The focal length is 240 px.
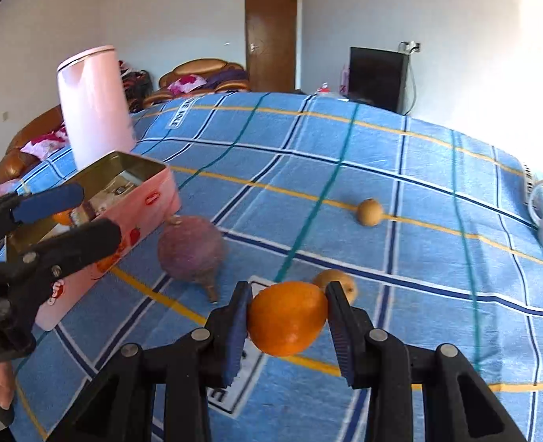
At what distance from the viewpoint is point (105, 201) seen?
0.260m

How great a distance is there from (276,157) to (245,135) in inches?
2.92

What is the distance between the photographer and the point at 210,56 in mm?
3256

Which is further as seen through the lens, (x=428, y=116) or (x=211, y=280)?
(x=428, y=116)

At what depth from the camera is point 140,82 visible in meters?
2.971

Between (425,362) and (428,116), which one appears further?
(428,116)

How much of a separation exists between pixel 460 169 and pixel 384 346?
307mm

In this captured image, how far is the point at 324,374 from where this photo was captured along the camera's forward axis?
4.58 inches

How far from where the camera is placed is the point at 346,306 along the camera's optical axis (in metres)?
0.089

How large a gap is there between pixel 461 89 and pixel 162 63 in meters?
4.083

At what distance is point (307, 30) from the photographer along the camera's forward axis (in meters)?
2.979

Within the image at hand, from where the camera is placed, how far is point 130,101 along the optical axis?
286.8 centimetres

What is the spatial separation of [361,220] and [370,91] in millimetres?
1726

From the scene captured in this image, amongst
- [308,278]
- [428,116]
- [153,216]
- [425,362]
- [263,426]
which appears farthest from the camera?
[428,116]

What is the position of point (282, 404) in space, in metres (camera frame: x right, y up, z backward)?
(0.004, -0.099, -0.104)

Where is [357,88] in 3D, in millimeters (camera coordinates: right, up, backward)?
(682, 1087, -1692)

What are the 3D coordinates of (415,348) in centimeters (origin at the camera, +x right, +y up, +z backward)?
(4.9, -4.4, -6.4)

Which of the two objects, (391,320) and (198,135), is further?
(198,135)

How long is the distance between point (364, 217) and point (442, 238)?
82 millimetres

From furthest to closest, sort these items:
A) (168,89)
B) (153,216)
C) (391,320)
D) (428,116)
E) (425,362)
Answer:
(168,89) → (428,116) → (153,216) → (391,320) → (425,362)

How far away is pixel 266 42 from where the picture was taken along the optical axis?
3.324 m

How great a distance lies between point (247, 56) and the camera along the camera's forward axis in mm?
3438

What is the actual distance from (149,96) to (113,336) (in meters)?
3.694
